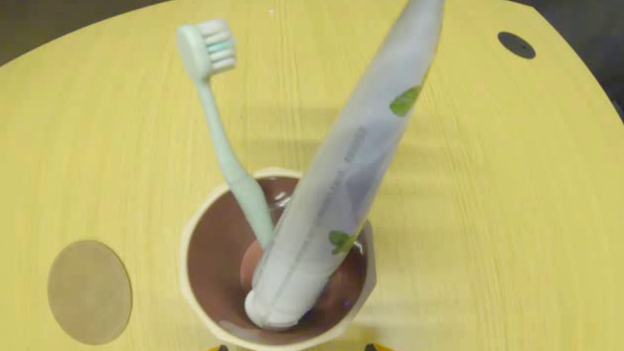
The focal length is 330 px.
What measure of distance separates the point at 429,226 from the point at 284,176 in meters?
0.129

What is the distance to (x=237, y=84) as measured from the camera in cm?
28.2

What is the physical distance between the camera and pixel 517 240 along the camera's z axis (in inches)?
8.06

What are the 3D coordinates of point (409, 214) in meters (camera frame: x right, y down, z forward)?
(0.069, 0.030, 0.215)

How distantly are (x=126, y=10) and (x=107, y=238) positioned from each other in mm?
371

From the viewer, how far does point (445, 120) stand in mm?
252

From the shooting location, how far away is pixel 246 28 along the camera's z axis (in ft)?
1.040

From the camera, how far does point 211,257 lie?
0.127 meters

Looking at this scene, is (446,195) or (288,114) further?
(288,114)

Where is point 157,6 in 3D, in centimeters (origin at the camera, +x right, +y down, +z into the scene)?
(-21.4, -28.2, 35.3)

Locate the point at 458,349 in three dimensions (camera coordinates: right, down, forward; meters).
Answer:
(0.103, 0.132, 0.171)

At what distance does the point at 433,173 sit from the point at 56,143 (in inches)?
14.68

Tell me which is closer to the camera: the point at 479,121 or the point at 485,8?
the point at 479,121

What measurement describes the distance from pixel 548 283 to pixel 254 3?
1.488ft

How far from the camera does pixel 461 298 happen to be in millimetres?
187

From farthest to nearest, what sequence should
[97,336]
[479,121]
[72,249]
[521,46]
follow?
1. [521,46]
2. [479,121]
3. [72,249]
4. [97,336]

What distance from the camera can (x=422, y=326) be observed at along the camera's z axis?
180mm

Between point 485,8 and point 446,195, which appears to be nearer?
point 446,195

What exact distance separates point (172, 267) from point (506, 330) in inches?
9.86

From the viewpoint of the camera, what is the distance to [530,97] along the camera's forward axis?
27.0 cm

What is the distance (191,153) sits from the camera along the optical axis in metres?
0.250

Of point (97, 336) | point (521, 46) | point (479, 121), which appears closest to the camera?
point (97, 336)

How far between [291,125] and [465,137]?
0.479 ft
